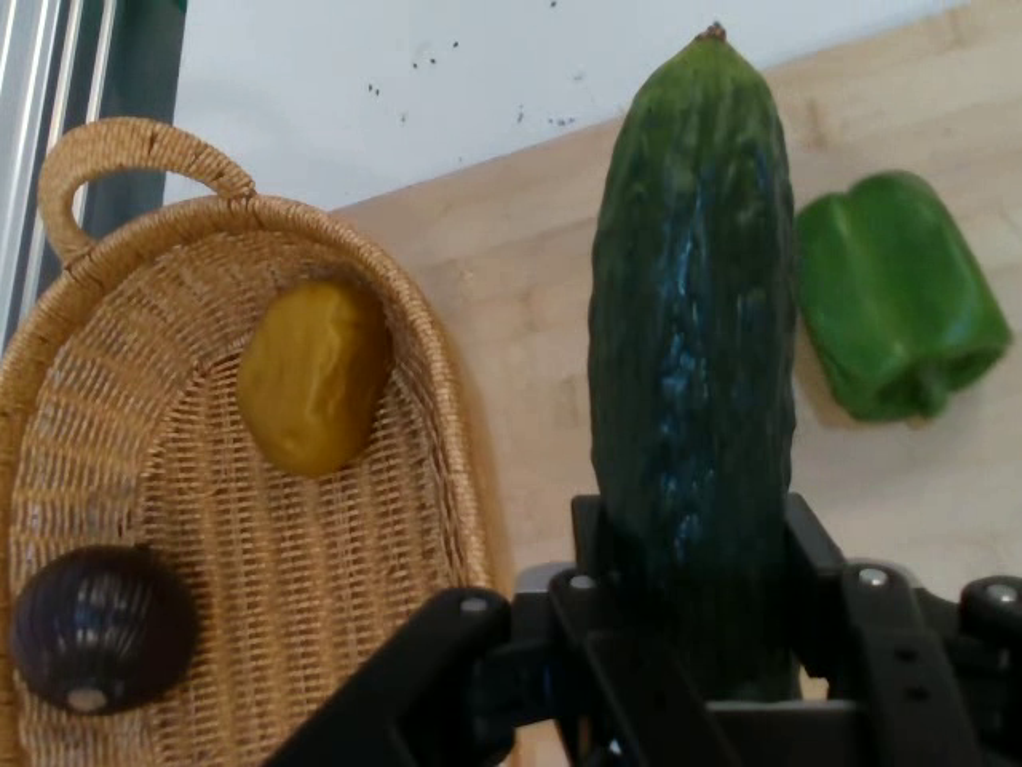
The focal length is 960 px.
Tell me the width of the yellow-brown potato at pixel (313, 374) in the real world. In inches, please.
~2.5 in.
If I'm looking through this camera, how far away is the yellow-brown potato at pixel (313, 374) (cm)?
~42.9 cm.
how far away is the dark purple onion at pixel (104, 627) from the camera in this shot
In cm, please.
~42.8 cm.
